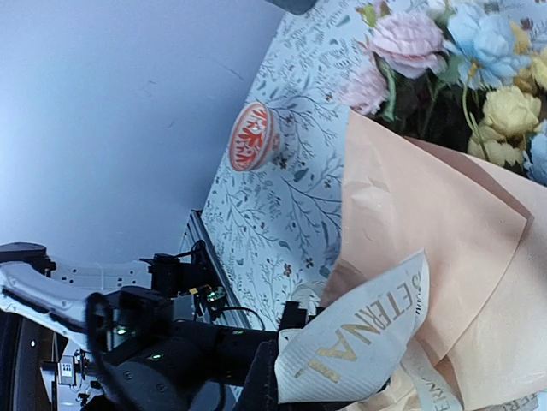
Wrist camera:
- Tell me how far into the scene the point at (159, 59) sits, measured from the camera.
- 54.8 cm
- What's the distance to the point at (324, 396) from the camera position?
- 6.9 cm
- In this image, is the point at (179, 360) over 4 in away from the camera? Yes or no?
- yes
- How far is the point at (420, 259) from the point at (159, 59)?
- 62.9 cm
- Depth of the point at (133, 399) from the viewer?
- 15.7 cm
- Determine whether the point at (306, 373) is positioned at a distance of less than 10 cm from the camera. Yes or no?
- yes
